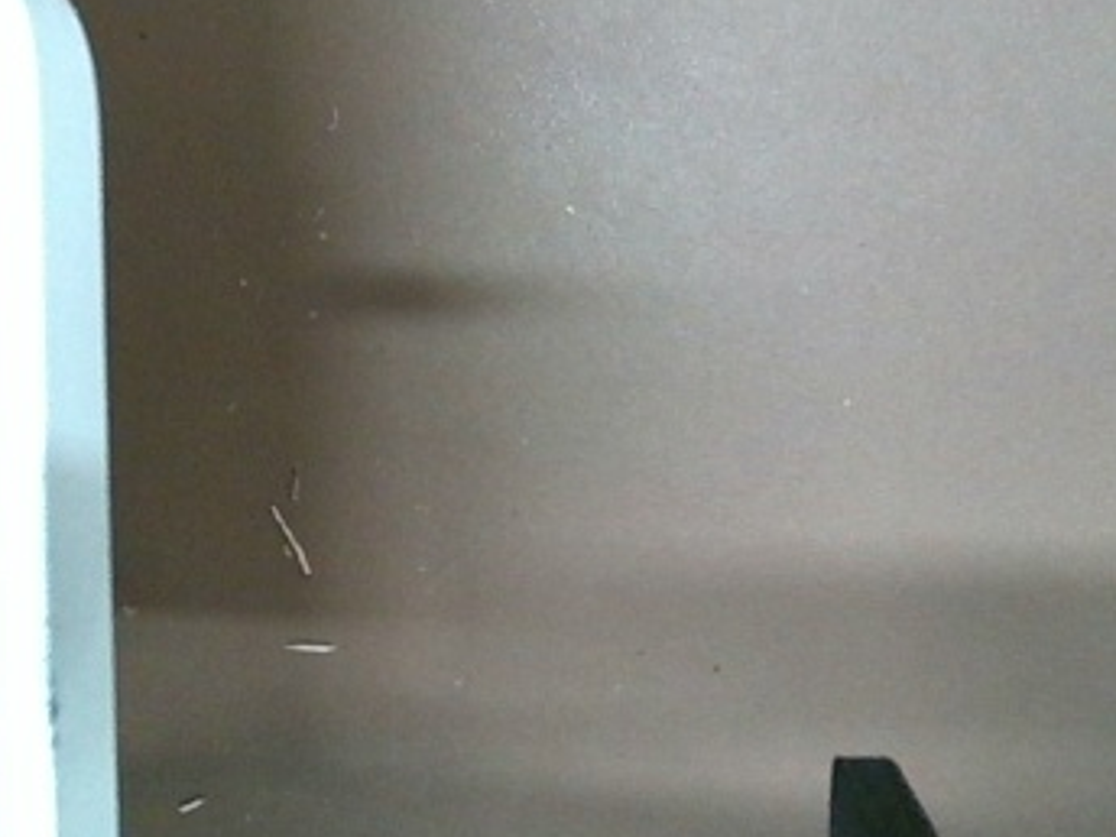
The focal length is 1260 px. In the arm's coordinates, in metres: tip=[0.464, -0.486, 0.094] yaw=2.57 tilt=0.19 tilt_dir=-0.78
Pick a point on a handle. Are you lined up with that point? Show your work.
Handle: pixel (27, 491)
Going straight down, the gripper lands at: (582, 584)
Error right in the picture ≈ -0.026 m
Error up in the picture ≈ 0.048 m
Picture right, in the arm's axes = (cos(yaw), sin(yaw)) = (cos(2.57), sin(2.57)) = (-0.841, 0.541)
Picture up, in the arm's axes = (-sin(yaw), cos(yaw)) = (-0.541, -0.841)
Move = error right × picture right + error up × picture up = -0.026 × (-0.841, 0.541) + 0.048 × (-0.541, -0.841) = (-0.004, -0.054) m
New position = tip + move = (0.464, -0.486) + (-0.004, -0.054) = (0.460, -0.540) m
Length of the move = √((-0.004)² + (-0.054)²) = 0.054 m
Lined up (within 0.02 m)? 0.054 ≥ 0.02, so no
